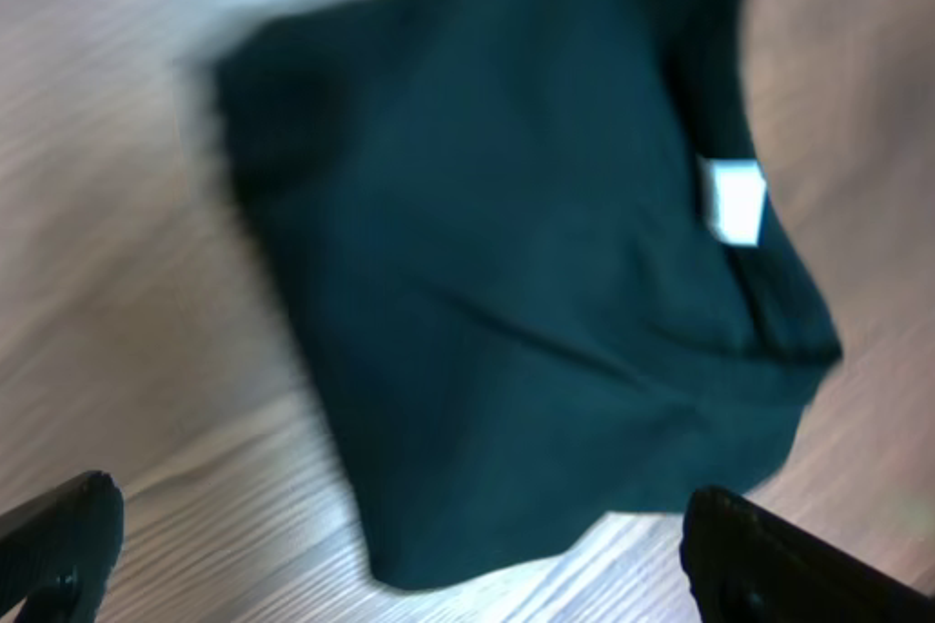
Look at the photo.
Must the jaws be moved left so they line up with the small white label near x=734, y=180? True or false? False
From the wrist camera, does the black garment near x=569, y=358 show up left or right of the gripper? Right
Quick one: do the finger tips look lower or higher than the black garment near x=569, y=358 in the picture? Lower
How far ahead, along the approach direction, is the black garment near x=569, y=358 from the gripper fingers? About 6.5 in
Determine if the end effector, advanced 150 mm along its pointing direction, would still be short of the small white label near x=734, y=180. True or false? True
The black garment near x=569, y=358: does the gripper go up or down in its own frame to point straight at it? Down
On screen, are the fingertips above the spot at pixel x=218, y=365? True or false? False
